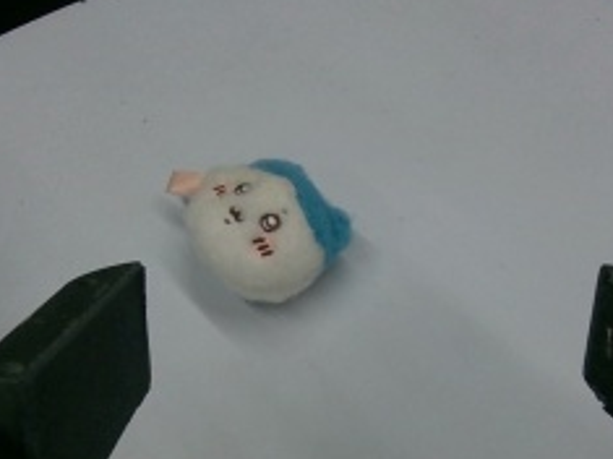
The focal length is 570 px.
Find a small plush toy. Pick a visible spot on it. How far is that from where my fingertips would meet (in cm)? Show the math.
Where the fingertips would meet: at (362, 290), depth ≈ 11.2 cm
Small plush toy: at (269, 230), depth ≈ 20.7 cm
Forward = object depth − fingertip depth = 20.7 − 11.2 = 9.5 cm
Right of the fingertips ≈ -2.6 cm
Down from the fingertips ≈ -1.6 cm
Total distance = √(forward² + right² + down²) = √(9.5² + (-2.6)² + (-1.6)²) = 10.0 cm
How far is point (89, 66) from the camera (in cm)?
31.3
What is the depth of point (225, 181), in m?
0.224
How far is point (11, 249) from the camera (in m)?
0.244
